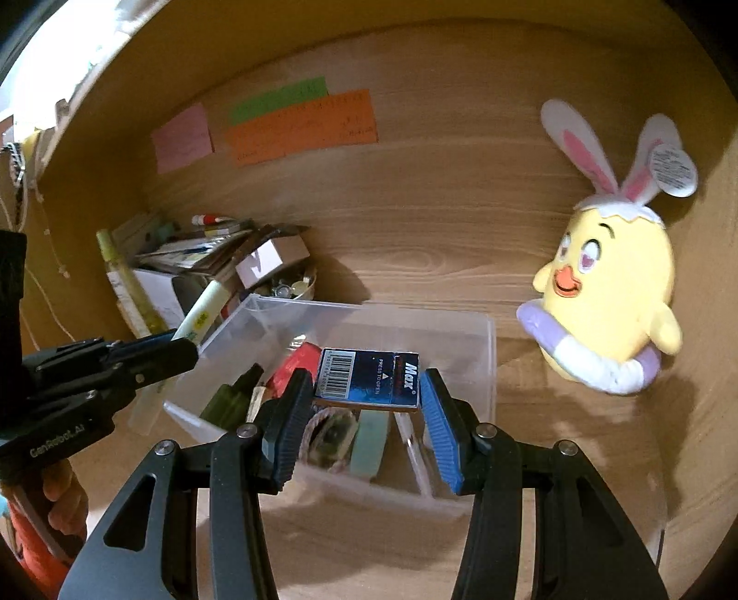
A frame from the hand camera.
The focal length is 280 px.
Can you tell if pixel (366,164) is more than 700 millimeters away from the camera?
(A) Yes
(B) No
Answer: B
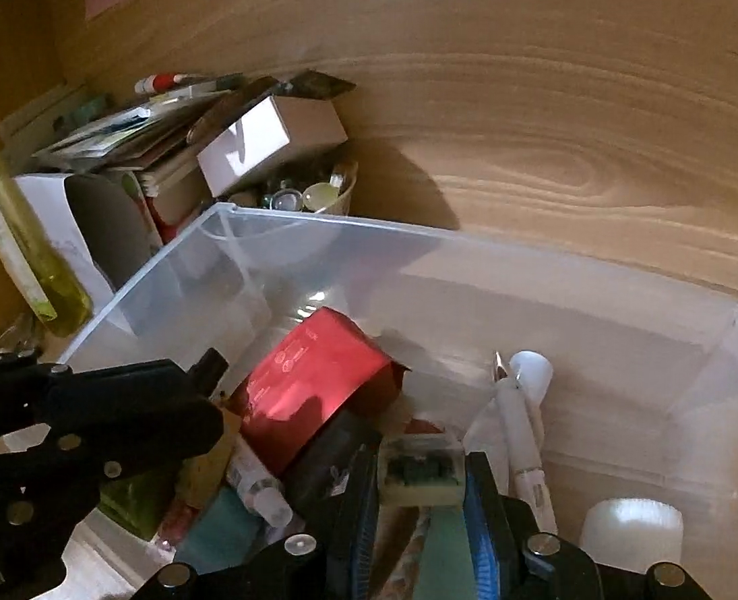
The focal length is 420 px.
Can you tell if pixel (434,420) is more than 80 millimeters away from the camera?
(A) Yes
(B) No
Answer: A
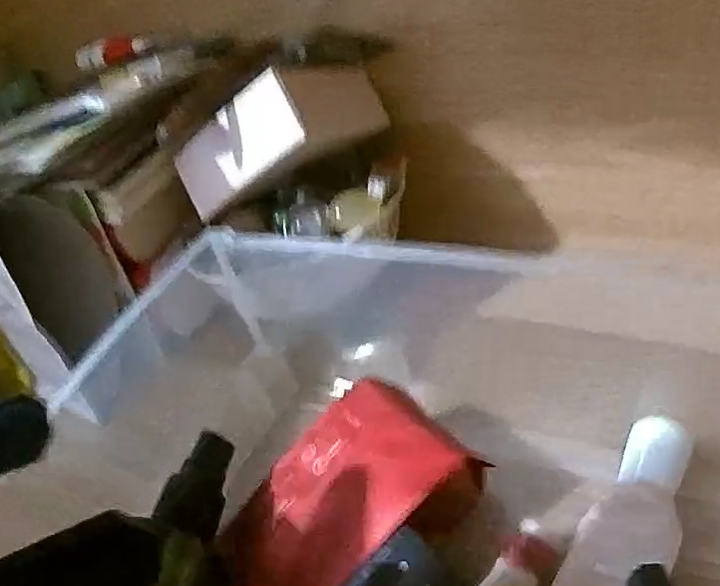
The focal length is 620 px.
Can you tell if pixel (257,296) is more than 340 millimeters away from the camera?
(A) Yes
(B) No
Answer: B
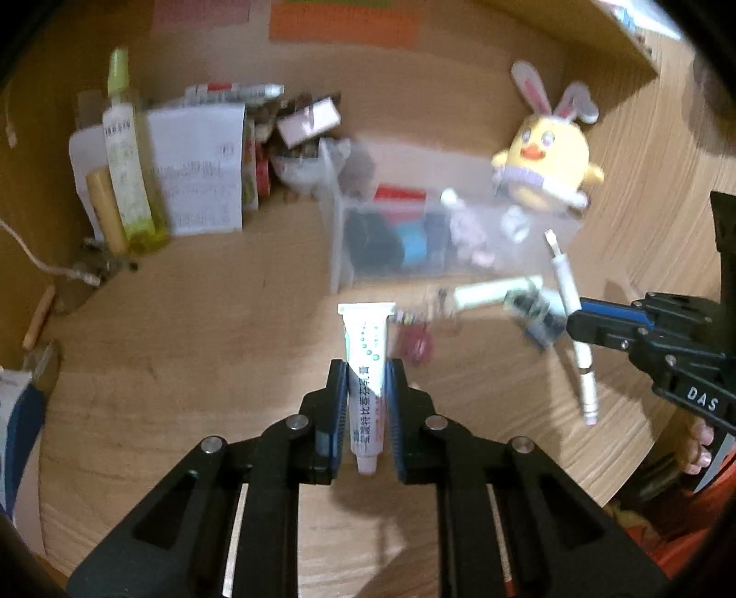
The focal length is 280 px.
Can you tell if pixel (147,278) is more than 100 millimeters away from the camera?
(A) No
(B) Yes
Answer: B
